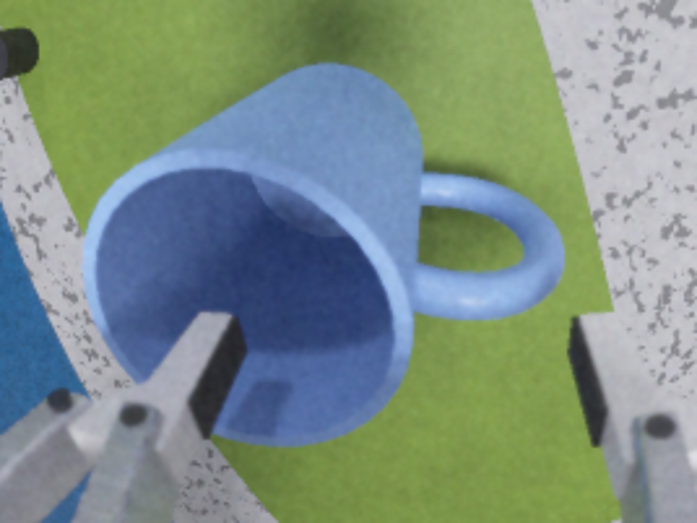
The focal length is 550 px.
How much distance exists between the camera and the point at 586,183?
0.18 meters

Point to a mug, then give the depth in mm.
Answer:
(300, 253), 187 mm

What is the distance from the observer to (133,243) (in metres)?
0.12

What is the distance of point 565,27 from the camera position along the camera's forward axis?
0.515 ft

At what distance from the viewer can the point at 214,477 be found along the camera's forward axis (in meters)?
0.29

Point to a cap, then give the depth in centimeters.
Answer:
(6, 53), 17.0 centimeters

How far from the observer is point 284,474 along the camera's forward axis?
10.82 inches

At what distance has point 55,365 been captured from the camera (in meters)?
1.63

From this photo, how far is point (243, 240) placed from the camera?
0.17m
